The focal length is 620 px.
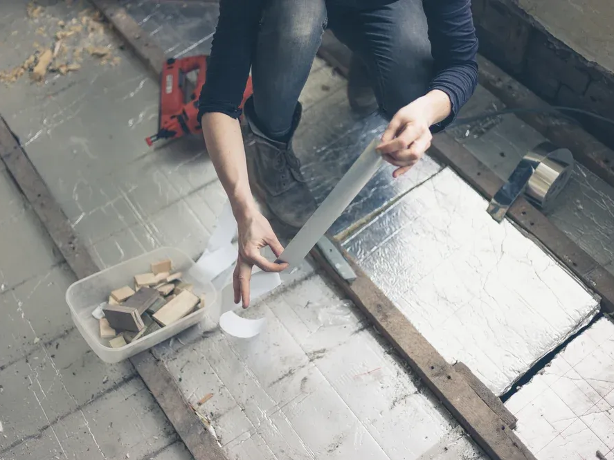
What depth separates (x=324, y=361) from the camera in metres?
1.76

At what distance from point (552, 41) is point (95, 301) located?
1.68 metres

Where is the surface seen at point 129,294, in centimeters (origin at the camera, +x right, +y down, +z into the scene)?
(-52, 19, 181)

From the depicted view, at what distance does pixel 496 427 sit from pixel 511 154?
0.97 metres

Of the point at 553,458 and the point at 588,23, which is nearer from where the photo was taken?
the point at 553,458

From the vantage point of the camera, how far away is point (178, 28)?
250 cm

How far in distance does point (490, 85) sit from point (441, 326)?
3.19ft

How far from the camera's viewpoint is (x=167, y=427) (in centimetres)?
168

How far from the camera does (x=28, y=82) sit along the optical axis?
2.36m

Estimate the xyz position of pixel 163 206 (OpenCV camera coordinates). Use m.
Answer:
(-0.48, -0.08, 2.06)

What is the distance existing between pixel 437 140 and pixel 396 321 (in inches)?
27.1

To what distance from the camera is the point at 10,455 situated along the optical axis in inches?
64.3

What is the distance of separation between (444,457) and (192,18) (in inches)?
75.4

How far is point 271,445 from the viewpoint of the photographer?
1.64 meters

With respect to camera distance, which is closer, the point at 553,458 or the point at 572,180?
the point at 553,458

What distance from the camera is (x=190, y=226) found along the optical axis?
2020 millimetres

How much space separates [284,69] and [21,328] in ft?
3.56

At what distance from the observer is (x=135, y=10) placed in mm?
2554

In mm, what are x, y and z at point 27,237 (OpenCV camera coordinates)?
(-909, 25, 2010)

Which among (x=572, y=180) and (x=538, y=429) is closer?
(x=538, y=429)

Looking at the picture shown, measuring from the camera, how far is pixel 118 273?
1837 millimetres
